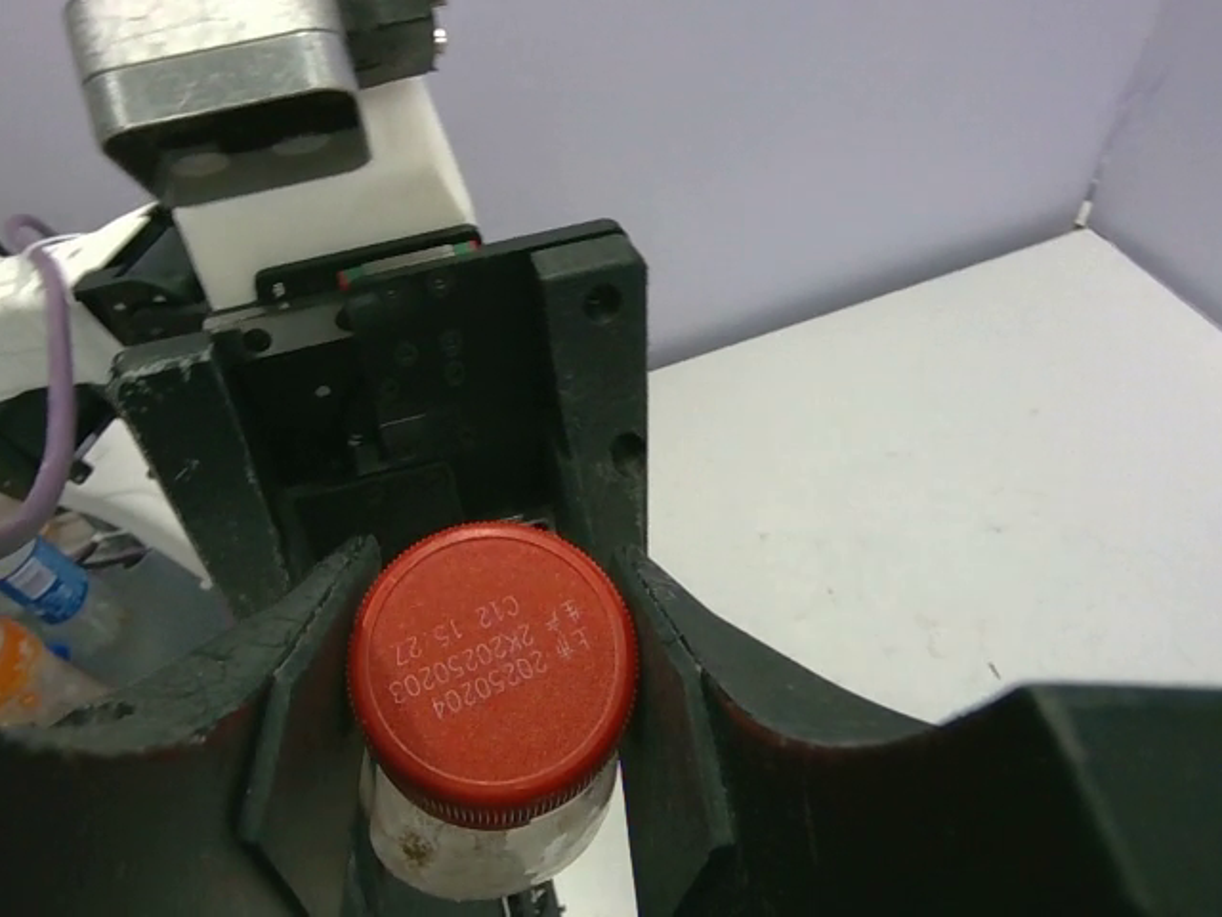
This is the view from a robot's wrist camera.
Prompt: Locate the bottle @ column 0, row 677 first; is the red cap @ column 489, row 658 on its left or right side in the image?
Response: right

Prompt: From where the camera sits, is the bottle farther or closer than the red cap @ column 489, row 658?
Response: farther

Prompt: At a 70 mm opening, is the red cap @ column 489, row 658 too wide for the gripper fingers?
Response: no

